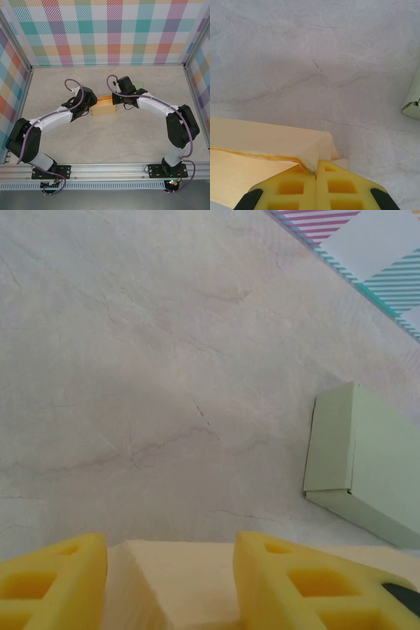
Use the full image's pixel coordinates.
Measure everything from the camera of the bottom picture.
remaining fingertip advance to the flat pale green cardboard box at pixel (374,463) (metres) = 0.170
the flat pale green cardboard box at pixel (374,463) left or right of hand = right
